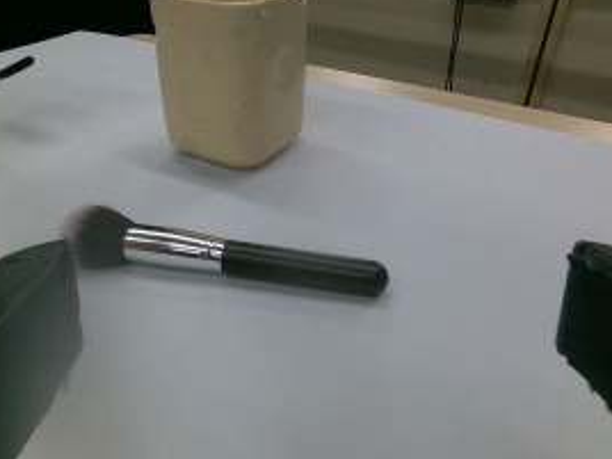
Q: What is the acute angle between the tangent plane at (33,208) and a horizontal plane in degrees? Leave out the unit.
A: 0
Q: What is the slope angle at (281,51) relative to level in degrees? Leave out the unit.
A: 89
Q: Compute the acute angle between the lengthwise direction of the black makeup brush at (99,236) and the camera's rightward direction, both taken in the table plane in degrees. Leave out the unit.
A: 7
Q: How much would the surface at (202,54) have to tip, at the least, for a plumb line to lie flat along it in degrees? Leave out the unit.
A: 2
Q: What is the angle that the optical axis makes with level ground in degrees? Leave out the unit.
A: 36
